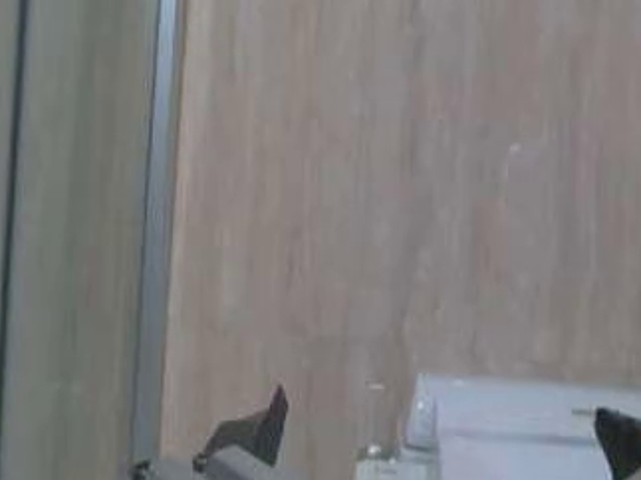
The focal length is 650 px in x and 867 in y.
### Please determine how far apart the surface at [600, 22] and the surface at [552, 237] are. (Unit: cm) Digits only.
26.8

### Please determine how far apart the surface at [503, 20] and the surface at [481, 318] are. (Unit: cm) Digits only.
35.3

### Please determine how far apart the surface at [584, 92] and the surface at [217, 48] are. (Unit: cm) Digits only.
57.4

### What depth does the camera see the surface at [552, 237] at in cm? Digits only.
98.8

